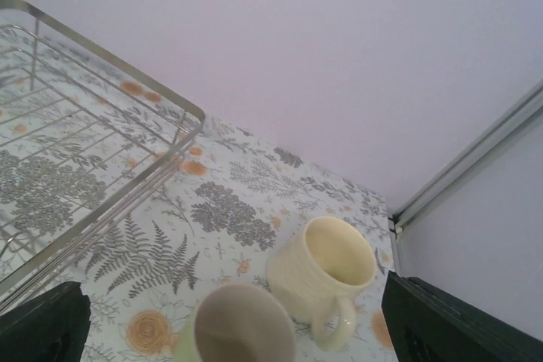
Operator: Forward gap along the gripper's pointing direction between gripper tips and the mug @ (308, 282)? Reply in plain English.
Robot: The axial distance from the jaws to the mug @ (308, 282) is 18.5 cm.
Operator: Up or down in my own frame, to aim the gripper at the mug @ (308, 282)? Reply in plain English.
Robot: To aim directly at the mug @ (308, 282), the end effector must shift, in its own frame, down.
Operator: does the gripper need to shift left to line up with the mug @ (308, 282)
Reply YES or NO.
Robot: NO.
